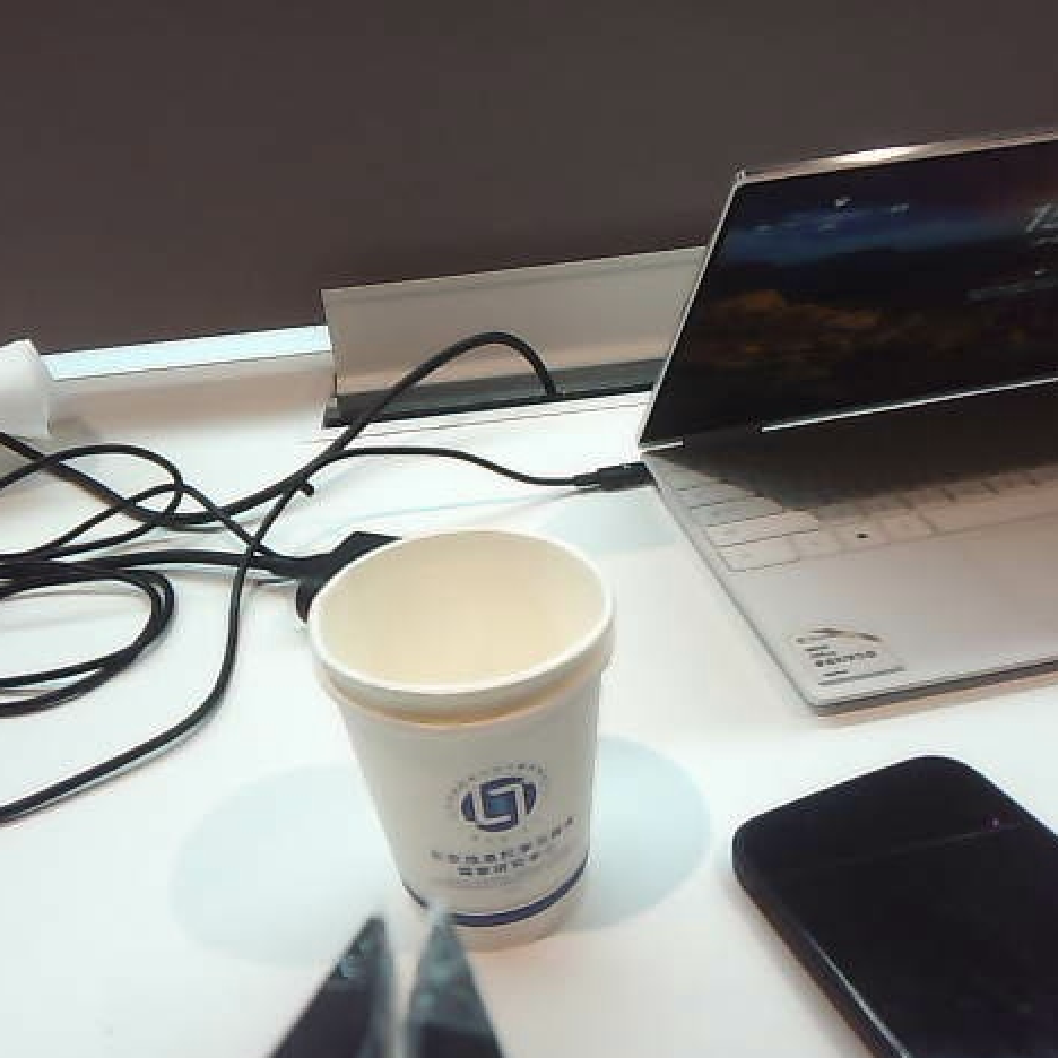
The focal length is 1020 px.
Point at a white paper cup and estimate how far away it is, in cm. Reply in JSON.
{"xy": [464, 722], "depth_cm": 22.2}
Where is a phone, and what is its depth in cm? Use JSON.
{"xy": [977, 916], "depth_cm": 25.6}
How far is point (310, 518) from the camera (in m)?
0.499
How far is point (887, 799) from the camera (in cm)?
29.3
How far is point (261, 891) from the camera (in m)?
0.301
